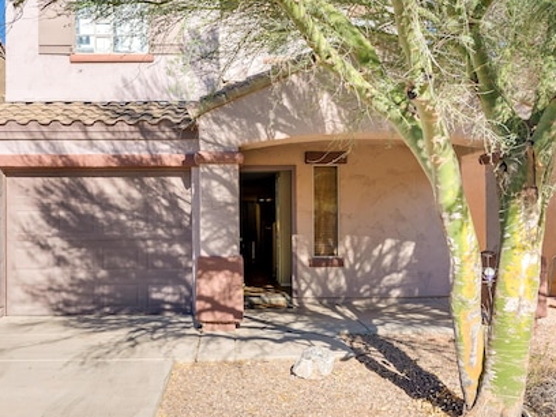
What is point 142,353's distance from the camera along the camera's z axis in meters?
6.44

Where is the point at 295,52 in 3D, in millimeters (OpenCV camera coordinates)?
(204, -1990, 6516)

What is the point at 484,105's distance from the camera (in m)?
4.80

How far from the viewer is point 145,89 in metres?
9.83

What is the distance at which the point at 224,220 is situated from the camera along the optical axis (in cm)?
781

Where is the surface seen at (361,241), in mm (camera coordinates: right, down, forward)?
(1600, 647, 10106)

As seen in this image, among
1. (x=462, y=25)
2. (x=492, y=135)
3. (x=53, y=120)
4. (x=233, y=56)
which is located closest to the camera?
(x=492, y=135)

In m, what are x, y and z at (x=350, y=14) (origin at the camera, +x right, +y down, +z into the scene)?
(0.86, -2.35, 6.25)

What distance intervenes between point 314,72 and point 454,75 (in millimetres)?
2339

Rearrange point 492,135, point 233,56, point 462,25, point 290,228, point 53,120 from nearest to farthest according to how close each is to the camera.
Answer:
point 492,135, point 462,25, point 233,56, point 53,120, point 290,228

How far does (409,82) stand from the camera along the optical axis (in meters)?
4.18

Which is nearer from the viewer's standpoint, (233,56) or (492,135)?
(492,135)

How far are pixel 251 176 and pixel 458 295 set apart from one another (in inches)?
373

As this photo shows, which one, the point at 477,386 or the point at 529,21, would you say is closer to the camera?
the point at 477,386

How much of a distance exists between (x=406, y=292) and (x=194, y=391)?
6.08 meters

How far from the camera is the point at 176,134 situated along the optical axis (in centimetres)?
833

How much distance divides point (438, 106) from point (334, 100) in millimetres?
3518

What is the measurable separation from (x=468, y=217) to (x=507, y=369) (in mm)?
1251

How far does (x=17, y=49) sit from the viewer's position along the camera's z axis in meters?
9.37

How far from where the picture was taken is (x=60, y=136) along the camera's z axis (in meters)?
8.17

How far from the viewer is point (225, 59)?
8.46m

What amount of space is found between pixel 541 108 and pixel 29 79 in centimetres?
872

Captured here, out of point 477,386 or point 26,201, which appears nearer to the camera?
point 477,386
